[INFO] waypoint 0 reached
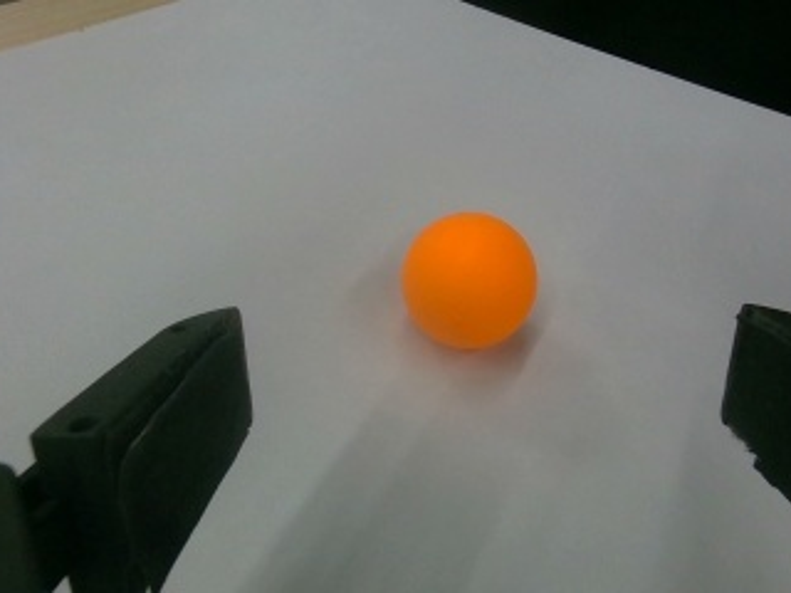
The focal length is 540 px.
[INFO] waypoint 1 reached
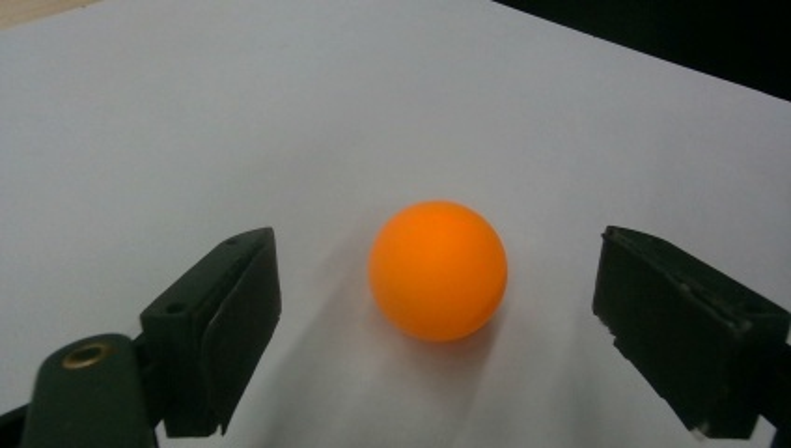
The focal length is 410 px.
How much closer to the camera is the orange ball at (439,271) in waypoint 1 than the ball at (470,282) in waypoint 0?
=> 0.042 m.
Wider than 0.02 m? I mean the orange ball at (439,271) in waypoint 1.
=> Yes.
